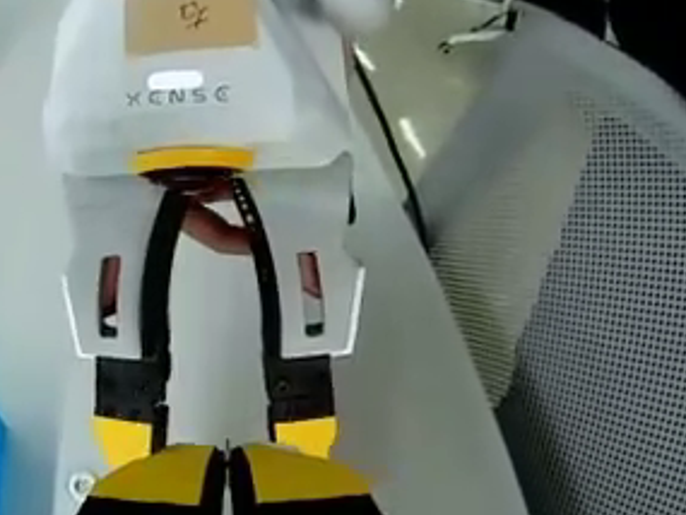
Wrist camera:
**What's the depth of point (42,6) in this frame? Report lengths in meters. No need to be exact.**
0.60 m.

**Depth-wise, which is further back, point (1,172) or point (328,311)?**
Point (1,172).

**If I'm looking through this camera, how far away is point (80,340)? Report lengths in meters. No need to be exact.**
0.15 m.

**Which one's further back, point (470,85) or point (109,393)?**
Point (470,85).

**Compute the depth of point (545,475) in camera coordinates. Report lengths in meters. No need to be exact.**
0.25 m.

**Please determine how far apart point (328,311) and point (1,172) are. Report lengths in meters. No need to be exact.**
0.33 m.

